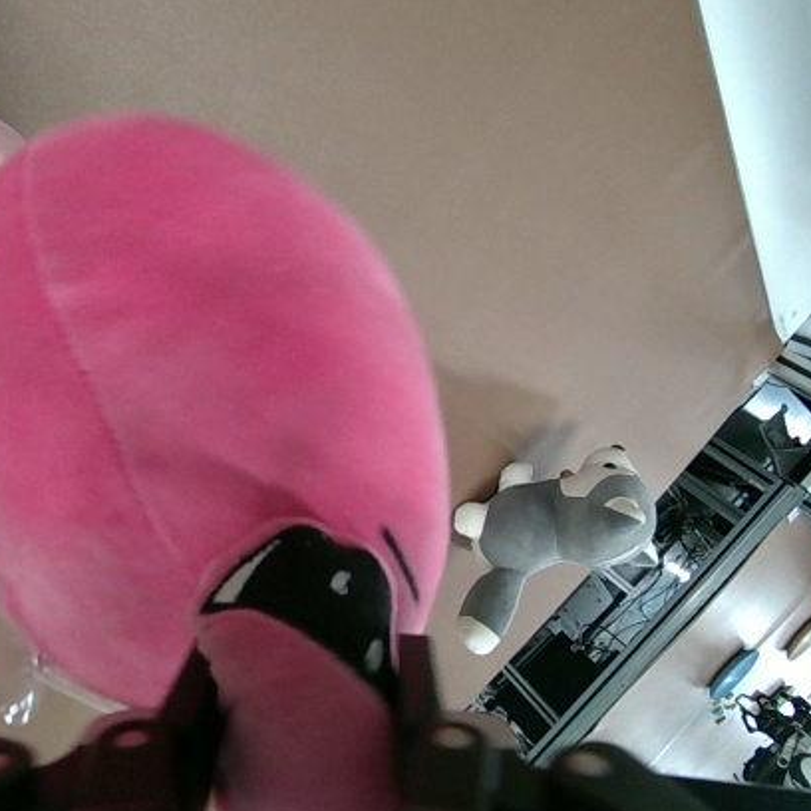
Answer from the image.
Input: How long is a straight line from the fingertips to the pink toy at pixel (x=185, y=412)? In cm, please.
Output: Roughly 6.8 cm.
